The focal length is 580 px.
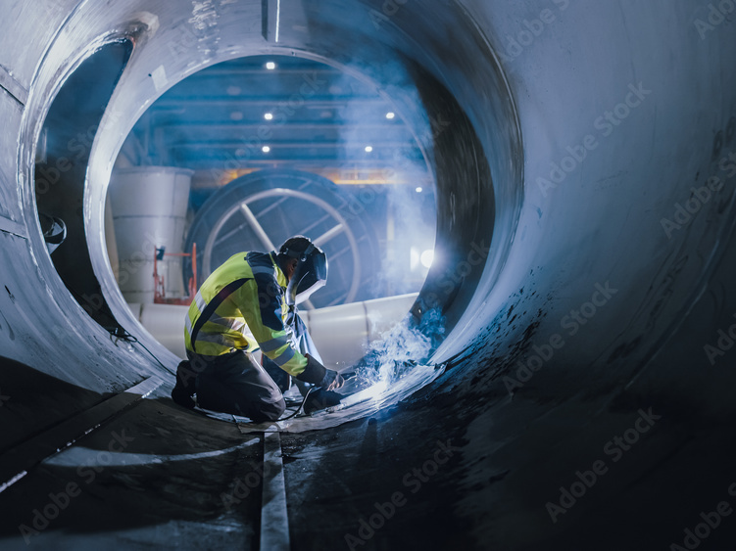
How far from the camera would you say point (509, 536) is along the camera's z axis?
128cm

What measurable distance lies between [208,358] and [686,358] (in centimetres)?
269

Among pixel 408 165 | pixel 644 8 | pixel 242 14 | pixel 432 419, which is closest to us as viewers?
pixel 644 8

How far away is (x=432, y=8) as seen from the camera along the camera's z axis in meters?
3.18

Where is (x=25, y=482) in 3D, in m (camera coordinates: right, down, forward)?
(-0.88, 0.53, 1.42)

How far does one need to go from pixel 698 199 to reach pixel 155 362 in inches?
145

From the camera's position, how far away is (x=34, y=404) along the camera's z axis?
6.26ft

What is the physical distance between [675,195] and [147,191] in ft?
24.8

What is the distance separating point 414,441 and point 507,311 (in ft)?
2.69

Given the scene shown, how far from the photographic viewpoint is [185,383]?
3297 millimetres

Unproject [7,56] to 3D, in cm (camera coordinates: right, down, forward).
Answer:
(-147, -89, 224)

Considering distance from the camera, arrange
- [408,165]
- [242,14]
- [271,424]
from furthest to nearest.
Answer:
[408,165] > [242,14] > [271,424]

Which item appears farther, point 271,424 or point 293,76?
point 293,76

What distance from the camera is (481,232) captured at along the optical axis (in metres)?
3.76

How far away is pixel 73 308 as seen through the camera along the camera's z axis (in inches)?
125

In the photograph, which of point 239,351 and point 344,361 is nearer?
point 239,351

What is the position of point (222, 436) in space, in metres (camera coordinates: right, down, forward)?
(-0.71, 0.79, 2.77)

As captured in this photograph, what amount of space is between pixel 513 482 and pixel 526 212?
63.5 inches

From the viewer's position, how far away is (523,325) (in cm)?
232

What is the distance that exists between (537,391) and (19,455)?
1522mm

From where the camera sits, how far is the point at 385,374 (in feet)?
13.7

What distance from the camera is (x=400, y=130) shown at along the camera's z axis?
884cm
